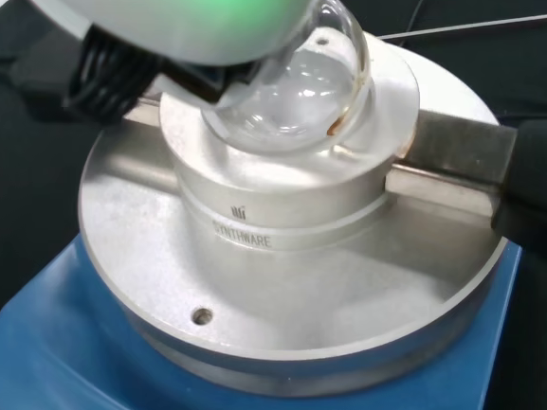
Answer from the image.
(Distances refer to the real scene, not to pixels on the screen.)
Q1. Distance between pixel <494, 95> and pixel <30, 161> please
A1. about 0.271m

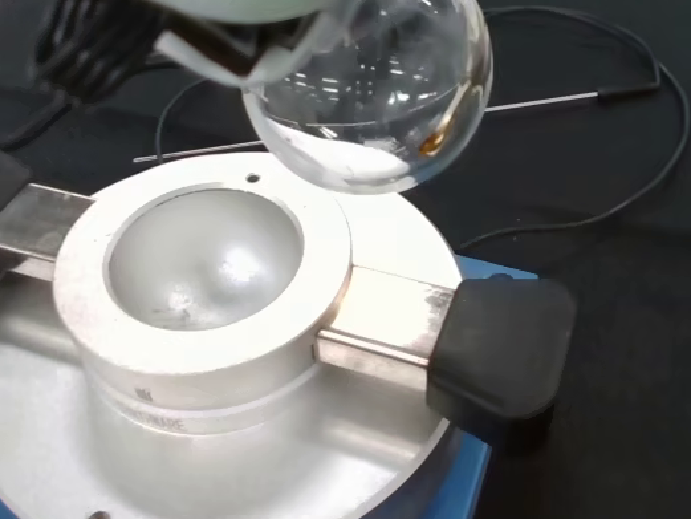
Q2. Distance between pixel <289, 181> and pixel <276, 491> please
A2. about 0.083m

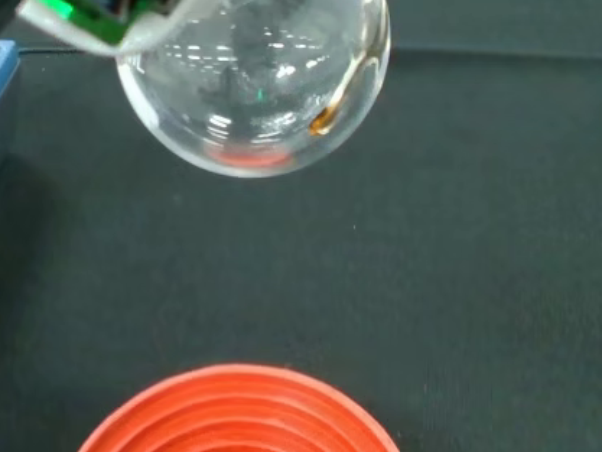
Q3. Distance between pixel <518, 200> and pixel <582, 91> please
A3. about 0.095m

